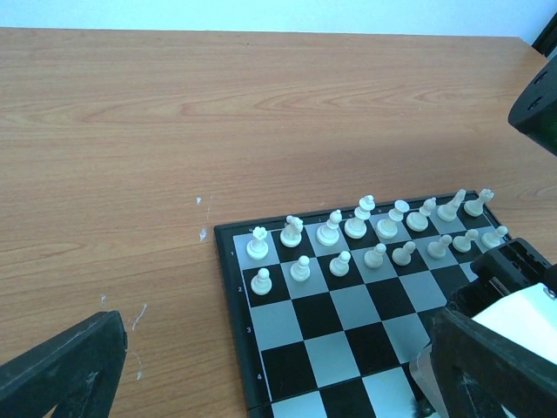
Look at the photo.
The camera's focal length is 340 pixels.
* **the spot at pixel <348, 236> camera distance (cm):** 30.2
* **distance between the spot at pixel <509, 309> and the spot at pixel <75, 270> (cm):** 28.5
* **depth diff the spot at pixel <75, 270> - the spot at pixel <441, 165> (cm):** -14.1
